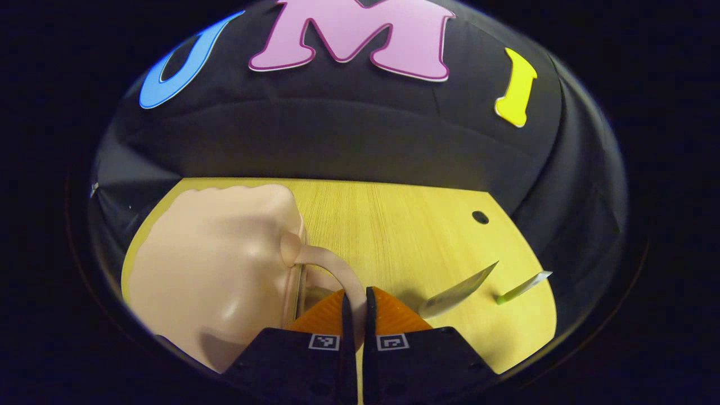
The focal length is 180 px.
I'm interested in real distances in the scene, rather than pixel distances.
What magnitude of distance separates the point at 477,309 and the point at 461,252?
0.146 meters

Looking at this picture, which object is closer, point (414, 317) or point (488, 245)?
point (414, 317)

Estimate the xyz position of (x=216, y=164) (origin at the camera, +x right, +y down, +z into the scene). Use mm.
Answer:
(-385, -126, 359)

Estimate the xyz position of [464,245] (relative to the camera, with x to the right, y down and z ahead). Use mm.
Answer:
(234, 101, 345)

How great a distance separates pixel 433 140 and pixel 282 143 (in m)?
0.334

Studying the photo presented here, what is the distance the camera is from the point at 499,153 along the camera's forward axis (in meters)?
0.383

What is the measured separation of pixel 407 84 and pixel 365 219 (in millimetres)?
323

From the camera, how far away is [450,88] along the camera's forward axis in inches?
9.91

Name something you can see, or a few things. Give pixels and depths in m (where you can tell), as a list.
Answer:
- slim green-and-white tube [523,287]
- larger tube [458,292]
- suitcase handle [332,267]: 0.132 m
- wooden table [394,225]: 0.377 m

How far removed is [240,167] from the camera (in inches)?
15.14

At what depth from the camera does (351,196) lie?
0.437 meters

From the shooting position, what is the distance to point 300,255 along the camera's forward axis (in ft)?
0.468

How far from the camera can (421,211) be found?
42.1 cm

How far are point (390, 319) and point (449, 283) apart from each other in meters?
0.246

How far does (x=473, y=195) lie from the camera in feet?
1.670

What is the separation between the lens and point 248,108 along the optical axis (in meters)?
0.254

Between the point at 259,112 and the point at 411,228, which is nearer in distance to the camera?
the point at 259,112

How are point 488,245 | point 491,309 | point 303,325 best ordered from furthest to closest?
1. point 488,245
2. point 491,309
3. point 303,325
